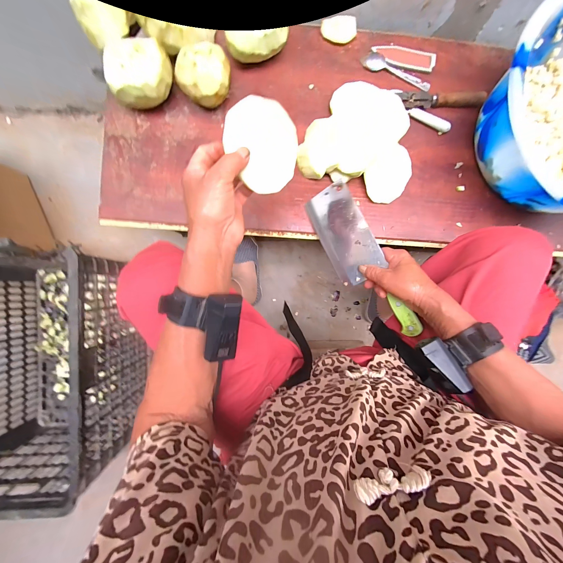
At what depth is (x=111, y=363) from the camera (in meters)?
0.556

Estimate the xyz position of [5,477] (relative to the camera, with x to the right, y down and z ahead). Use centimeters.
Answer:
(-61.3, 43.4, 53.2)

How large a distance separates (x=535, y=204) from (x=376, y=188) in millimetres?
278

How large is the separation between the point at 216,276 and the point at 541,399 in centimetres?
36.6

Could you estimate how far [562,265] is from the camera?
1.919ft

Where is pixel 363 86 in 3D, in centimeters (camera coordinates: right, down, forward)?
(15.1, -35.6, 43.8)

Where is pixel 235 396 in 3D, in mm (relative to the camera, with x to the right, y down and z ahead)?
(-60, 153, 318)

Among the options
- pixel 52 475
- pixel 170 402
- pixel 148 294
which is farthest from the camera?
pixel 52 475

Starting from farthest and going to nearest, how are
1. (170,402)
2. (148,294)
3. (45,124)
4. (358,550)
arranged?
(45,124) > (148,294) > (170,402) > (358,550)

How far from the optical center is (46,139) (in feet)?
2.177

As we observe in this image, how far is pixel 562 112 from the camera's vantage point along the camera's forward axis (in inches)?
17.28

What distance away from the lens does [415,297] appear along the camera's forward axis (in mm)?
332

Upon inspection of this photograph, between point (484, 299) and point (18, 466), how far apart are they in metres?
1.010

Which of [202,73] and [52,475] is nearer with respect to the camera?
[202,73]

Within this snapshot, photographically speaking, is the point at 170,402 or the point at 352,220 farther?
the point at 352,220

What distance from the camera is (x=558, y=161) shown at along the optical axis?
1.435ft

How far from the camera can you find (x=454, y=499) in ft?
0.482

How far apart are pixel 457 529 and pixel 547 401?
217mm

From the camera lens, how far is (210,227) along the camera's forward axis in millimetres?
237

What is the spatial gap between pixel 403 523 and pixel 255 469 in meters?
0.107

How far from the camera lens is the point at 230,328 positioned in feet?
0.755

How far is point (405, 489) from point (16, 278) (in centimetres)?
91.5

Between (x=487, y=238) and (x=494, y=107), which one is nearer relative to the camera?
(x=487, y=238)
